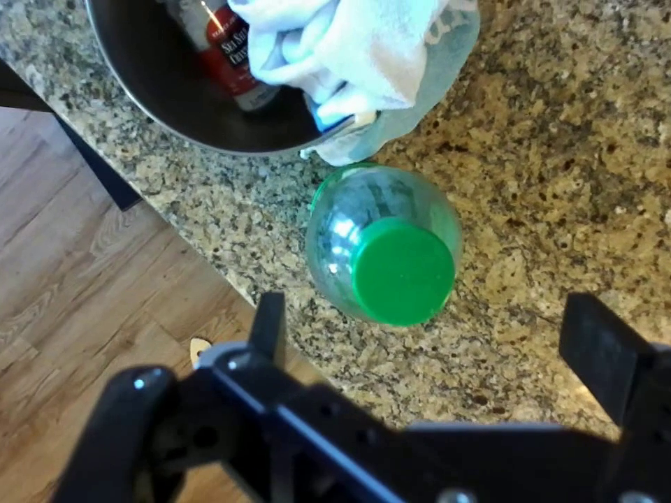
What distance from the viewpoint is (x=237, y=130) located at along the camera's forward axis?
13.59 inches

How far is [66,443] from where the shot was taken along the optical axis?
4.855ft

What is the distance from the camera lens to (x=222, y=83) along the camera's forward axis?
364 millimetres

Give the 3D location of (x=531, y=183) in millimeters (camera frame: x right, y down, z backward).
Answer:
(173, -60, -455)

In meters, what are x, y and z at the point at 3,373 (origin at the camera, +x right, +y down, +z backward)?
(-0.935, 0.344, -1.429)

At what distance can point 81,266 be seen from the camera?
1.368m

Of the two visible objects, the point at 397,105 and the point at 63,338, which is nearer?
the point at 397,105

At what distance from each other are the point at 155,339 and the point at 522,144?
4.020 feet

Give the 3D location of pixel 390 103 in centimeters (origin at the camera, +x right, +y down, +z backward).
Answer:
(3.1, -8.5, -29.3)

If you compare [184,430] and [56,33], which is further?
[56,33]

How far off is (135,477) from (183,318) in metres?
1.395

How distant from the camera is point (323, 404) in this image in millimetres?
93

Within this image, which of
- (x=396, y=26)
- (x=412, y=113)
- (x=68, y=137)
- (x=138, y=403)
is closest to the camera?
(x=138, y=403)

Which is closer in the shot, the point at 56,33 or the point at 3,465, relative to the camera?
the point at 56,33

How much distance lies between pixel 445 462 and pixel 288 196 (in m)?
0.379

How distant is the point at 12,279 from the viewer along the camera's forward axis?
1371 millimetres

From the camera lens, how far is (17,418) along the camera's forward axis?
145.9cm

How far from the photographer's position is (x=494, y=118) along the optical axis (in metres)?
0.444

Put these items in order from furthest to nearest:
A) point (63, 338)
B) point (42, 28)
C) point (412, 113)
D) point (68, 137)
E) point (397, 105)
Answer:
point (63, 338) > point (68, 137) > point (42, 28) > point (412, 113) > point (397, 105)

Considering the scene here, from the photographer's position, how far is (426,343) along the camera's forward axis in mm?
482

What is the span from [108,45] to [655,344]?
12.19 inches

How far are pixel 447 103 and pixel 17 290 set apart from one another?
1361 mm

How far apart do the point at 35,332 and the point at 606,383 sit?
1.569 metres
